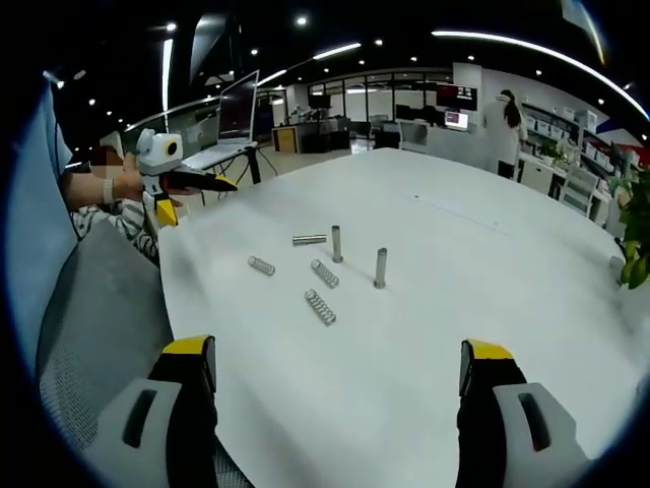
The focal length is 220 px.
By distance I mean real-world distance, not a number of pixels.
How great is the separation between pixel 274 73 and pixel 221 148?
5826 millimetres

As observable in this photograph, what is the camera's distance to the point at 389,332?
0.732 feet

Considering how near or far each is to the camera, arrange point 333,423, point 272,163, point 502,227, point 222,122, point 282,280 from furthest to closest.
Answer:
point 272,163 > point 222,122 > point 502,227 > point 282,280 > point 333,423

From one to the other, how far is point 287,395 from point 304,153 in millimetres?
5105

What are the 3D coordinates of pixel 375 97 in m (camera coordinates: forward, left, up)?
(4.685, -1.125, 4.071)

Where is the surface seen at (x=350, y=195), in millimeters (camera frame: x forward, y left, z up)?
(543, -45, 136)

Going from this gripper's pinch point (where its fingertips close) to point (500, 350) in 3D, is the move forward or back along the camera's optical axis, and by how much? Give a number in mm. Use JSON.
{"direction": "back", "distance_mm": 56}

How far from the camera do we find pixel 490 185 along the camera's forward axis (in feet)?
2.042

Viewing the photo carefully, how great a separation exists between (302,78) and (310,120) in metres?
1.700

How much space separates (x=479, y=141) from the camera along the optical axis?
2.845 feet

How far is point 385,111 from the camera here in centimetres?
478.7

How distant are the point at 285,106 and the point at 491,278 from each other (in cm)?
646.4

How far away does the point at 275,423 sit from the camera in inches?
5.67

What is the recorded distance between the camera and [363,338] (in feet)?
0.726

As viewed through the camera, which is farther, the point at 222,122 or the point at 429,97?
the point at 429,97

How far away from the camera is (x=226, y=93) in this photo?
0.607 meters

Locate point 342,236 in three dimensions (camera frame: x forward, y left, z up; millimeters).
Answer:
(390, -17, 22)

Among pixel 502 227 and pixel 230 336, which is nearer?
pixel 230 336

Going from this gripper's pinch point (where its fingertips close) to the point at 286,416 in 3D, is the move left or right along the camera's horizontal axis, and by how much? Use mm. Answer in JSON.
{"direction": "left", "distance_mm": 47}

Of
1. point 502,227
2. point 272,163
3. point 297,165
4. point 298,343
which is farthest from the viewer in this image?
point 272,163

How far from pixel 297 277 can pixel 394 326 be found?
155 millimetres

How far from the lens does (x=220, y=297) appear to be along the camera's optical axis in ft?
0.918

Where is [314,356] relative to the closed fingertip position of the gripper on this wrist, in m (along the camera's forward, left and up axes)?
(0.081, 0.024, -0.052)

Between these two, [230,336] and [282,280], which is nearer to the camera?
[230,336]

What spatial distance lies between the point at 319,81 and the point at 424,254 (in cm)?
654.4

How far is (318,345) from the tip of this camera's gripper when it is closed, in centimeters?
10.4

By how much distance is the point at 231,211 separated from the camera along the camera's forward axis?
1.731 feet
